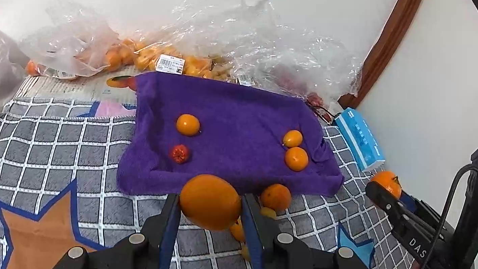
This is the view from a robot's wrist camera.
If they were exactly equal in size, which would fill more of the frame: the orange near (x=210, y=202) or the small red fruit near (x=180, y=153)?
Answer: The orange.
If a torch held at the camera lights two identical objects, which ends up lit more weakly, the blue tissue pack or the orange near (x=210, y=202)?
Answer: The blue tissue pack.
Would the blue tissue pack sit on the right once the photo is rotated through 180 degrees?
Answer: No.
Suppose someone exchanges the positions of the blue tissue pack and the orange near (x=210, y=202); where would the orange near (x=210, y=202) sit relative to the blue tissue pack in the photo, right or left?
Answer: Right.
Compared with the orange near (x=210, y=202), does the blue tissue pack have more room between it and the photo's top edge?
Answer: No.
